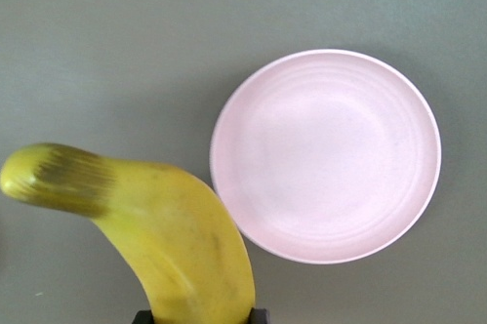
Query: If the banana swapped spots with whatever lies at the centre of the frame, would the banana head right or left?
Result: Right
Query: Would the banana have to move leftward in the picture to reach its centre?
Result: No
